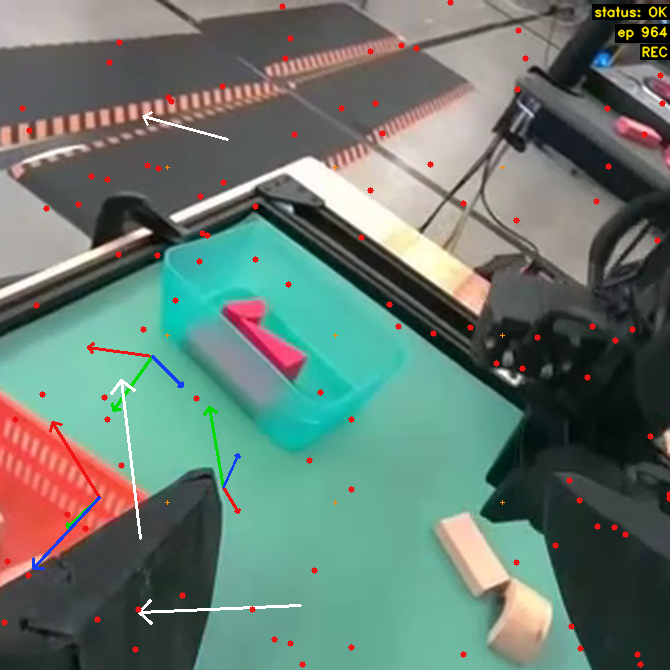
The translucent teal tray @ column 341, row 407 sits 40.7 centimetres from the gripper's fingertips.
